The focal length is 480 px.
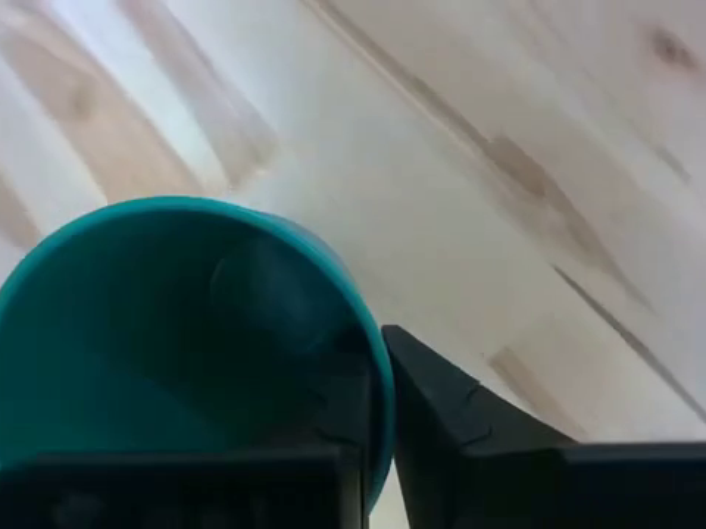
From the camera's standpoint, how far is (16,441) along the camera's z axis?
0.086 m

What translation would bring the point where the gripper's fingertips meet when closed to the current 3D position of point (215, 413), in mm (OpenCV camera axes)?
(-48, 25, 28)

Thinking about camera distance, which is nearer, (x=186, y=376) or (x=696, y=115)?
(x=186, y=376)

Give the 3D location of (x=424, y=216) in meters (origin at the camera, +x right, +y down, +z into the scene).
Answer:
(0.030, -0.020, 0.201)

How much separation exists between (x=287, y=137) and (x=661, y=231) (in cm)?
15.6

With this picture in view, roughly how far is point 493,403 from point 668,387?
144 millimetres

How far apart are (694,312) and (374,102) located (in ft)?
0.486

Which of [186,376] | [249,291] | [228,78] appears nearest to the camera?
[186,376]

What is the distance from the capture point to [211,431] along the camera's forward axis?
13.1cm

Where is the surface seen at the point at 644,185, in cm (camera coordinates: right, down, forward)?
(10.9, -2.9, 18.0)

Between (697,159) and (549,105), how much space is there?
56 mm

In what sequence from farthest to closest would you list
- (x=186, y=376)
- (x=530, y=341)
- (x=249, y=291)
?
(x=530, y=341) → (x=249, y=291) → (x=186, y=376)

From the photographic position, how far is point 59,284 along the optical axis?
0.305 feet

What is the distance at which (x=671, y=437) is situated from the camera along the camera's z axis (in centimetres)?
17.5

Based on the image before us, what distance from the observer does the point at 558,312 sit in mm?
186

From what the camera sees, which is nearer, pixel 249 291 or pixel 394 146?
pixel 249 291

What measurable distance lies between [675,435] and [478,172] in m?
0.121

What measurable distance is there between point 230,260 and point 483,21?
142 millimetres

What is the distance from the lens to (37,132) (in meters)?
0.257

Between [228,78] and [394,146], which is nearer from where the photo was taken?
[394,146]

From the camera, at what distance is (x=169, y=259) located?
13.2 cm

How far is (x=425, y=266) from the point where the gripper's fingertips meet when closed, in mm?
95

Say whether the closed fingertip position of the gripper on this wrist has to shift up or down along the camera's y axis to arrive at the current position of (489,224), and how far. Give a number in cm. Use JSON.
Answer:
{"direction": "up", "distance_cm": 3.4}

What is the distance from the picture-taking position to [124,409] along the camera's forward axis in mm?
115

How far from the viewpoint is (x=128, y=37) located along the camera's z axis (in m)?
0.243

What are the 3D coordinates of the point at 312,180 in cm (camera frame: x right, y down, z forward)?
(-1.8, -3.8, 21.4)

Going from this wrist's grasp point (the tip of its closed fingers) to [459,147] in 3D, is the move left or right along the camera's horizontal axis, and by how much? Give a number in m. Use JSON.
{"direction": "right", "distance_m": 0.036}
